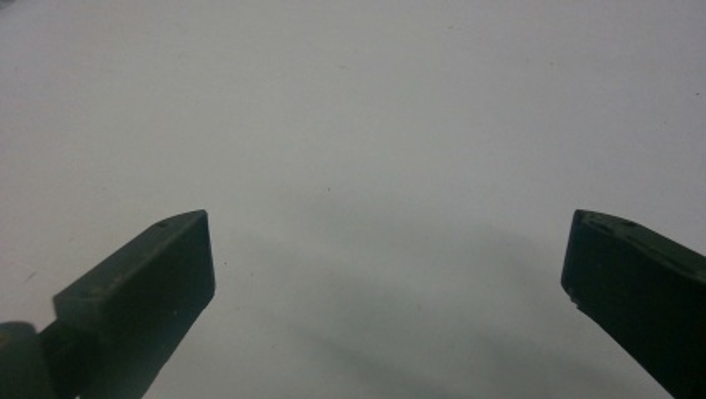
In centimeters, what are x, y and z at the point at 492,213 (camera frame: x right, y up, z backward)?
(5.3, -0.5, -13.7)

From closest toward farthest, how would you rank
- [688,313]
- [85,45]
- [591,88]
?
[688,313]
[591,88]
[85,45]

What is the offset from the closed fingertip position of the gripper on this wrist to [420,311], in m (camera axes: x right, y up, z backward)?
(0.014, -0.028, -0.006)

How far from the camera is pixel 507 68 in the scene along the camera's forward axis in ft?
0.611

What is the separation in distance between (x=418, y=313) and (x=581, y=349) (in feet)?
0.159

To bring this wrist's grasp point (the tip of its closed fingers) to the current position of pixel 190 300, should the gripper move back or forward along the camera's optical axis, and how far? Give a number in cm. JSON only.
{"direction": "back", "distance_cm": 3.5}

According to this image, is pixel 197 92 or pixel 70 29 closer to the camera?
pixel 197 92

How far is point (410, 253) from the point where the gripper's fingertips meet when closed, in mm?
25

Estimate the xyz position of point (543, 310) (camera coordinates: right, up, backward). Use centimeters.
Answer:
(6.1, -3.5, -11.4)

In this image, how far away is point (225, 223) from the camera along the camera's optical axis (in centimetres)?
14.7

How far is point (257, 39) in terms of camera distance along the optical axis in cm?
22.8

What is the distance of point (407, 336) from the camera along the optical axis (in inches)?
4.49

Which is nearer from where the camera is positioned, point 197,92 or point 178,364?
point 178,364

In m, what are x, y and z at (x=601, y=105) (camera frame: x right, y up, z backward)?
(0.115, 0.044, -0.165)

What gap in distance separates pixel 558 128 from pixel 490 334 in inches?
3.93

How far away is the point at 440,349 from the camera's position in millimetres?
110

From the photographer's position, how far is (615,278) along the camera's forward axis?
7.5 centimetres

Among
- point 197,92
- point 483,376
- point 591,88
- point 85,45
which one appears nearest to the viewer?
point 483,376

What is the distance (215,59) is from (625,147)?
0.219m

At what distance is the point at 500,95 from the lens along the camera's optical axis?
0.175m

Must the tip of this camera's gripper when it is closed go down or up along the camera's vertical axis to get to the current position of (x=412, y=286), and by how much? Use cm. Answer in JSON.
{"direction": "down", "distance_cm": 2.1}

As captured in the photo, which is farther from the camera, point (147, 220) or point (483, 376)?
point (147, 220)

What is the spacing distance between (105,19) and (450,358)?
32.3 centimetres

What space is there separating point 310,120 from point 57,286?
125 millimetres

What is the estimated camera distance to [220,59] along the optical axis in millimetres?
219

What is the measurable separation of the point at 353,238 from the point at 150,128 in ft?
0.418

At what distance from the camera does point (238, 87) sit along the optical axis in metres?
0.200
